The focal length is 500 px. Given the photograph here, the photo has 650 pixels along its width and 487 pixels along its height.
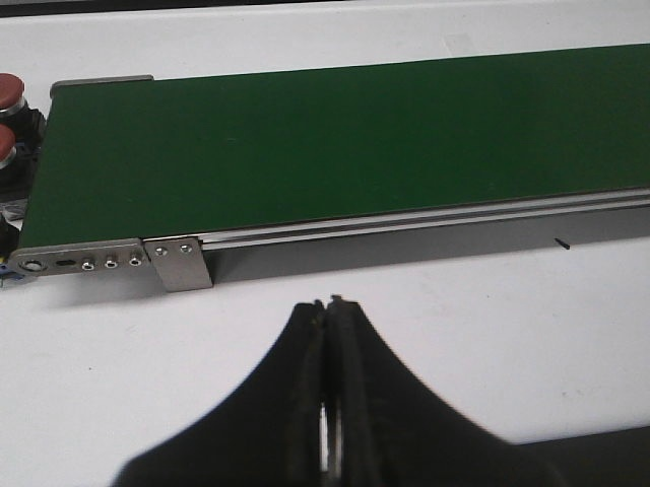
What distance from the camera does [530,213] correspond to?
0.349m

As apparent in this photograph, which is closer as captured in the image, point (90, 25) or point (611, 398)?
point (611, 398)

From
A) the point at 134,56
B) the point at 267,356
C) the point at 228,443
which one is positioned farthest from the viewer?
the point at 134,56

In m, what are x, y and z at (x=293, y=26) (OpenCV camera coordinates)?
(-0.036, -0.214, 0.552)

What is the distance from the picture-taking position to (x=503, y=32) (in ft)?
1.829

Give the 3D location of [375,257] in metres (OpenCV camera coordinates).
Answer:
(0.039, 0.029, 0.391)

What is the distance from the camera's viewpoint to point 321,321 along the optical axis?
11.2cm

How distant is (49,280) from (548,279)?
1.232 ft

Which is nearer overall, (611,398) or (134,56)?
(611,398)

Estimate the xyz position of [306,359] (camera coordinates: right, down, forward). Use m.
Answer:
(-0.004, 0.025, 0.091)

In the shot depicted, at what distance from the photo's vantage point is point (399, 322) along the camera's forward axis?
0.361 m

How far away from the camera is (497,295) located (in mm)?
375

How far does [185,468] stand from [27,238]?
30.4 centimetres

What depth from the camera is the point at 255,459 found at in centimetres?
6.0

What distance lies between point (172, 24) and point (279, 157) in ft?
0.950

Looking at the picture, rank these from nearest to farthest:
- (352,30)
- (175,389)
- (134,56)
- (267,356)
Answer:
(267,356) < (175,389) < (134,56) < (352,30)

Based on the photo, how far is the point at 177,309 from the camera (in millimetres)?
361

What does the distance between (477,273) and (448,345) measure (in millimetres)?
65

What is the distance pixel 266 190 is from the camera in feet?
1.107

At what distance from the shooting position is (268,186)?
34.0 cm

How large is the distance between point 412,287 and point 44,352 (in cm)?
26.3

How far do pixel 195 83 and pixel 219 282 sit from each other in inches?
6.21

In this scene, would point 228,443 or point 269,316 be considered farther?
point 269,316
